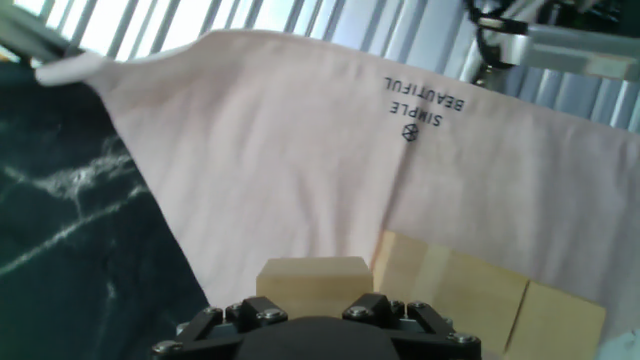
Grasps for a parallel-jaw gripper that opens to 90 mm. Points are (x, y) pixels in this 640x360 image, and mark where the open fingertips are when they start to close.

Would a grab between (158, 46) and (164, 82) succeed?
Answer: Yes

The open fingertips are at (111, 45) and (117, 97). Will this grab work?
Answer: Yes

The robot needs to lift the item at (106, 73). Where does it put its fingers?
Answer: [[159, 44], [170, 85]]

